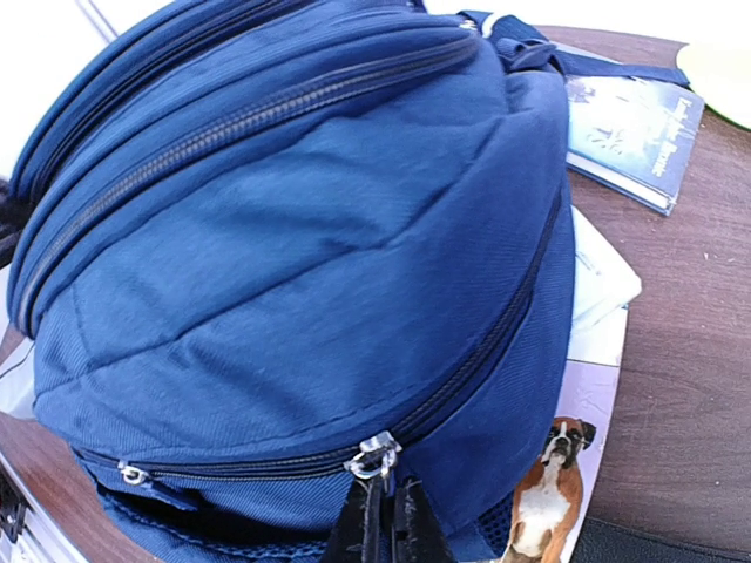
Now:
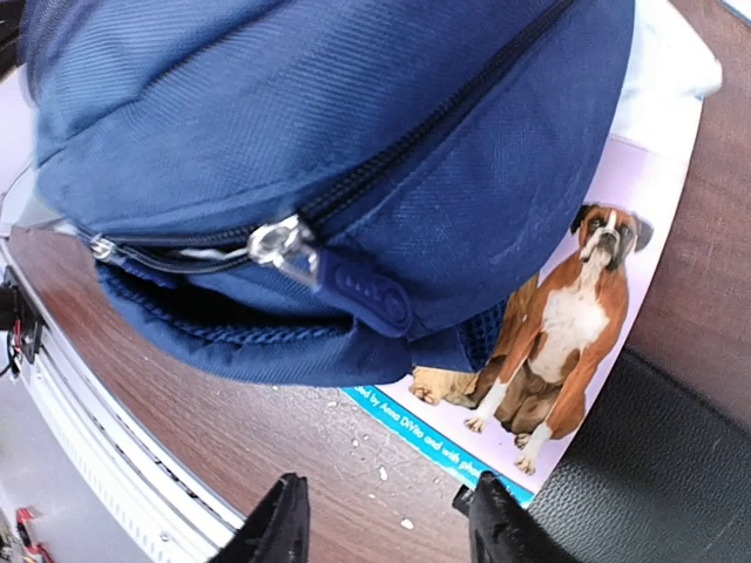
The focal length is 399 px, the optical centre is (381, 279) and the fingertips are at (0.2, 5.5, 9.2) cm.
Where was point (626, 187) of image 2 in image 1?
[572, 398]
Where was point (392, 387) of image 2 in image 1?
out of view
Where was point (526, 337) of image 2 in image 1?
[512, 527]
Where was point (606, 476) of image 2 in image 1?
out of view
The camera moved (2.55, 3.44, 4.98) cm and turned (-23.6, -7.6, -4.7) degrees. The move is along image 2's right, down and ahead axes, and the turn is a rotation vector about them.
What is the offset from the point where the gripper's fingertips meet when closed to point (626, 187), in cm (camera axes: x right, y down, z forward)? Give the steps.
Match in image 1: (572, 398)
Lens distortion: too large to triangulate
Depth by eye ≈ 14.5 cm
Right of the camera ≈ 10.4 cm
Down from the camera ≈ -3.9 cm
Offset = (right, down, depth) − fingertips = (10.4, -3.9, 14.5) − (0.2, 5.5, 9.2) = (10.2, -9.4, 5.3) cm
If I closed now, would that point be between the fingertips? no
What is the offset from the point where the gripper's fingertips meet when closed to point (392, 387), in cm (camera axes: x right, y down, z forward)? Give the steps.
Match in image 1: out of view, so can't triangulate
Depth by eye ≈ 17.2 cm
Right of the camera = (x − centre x) × depth ÷ focal length = (392 − 381) × 17.2 ÷ 399 = 0.5 cm
Down from the camera = (y − centre y) × depth ÷ focal length = (387 − 279) × 17.2 ÷ 399 = 4.7 cm
Offset = (right, down, depth) − fingertips = (0.5, 4.7, 17.2) − (0.2, 5.5, 9.2) = (0.3, -0.8, 8.0) cm
If I closed now, would that point be between the fingertips? no
